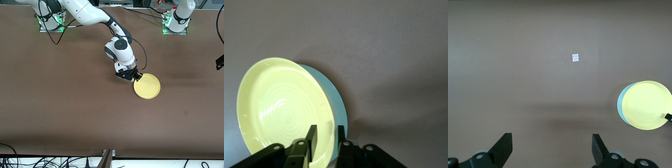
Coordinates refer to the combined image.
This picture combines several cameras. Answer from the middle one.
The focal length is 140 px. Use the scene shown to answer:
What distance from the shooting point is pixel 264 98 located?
0.25m

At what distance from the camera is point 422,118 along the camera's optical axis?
15.9 centimetres

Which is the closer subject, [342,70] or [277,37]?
[342,70]

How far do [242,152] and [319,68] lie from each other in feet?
1.00

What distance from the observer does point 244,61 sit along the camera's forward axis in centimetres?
29.0

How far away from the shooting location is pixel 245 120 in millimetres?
263

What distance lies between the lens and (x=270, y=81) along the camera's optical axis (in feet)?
0.79

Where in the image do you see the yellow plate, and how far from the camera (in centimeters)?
(283, 108), 23.7 centimeters

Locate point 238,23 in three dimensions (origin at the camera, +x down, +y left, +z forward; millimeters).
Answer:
(-131, 211, 287)

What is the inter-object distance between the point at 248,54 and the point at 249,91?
0.08 meters

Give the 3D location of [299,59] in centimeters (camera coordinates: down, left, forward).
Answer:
(-4.3, 6.2, 22.8)

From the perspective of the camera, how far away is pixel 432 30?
0.479 feet

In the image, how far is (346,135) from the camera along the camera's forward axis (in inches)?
7.95

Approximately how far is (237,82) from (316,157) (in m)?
0.25

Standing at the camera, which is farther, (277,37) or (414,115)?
(277,37)

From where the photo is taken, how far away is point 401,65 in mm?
164

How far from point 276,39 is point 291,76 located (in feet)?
0.27

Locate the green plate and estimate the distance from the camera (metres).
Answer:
(337, 105), 0.196 metres

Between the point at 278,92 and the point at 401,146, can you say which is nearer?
the point at 401,146
